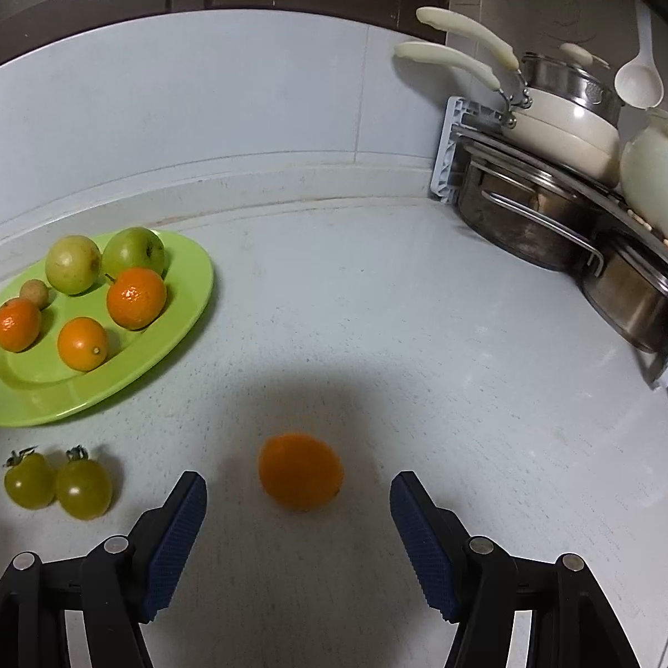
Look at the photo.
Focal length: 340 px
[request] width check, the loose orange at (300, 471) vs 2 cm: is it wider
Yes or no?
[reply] Yes
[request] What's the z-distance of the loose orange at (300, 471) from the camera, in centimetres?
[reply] 13.2 cm
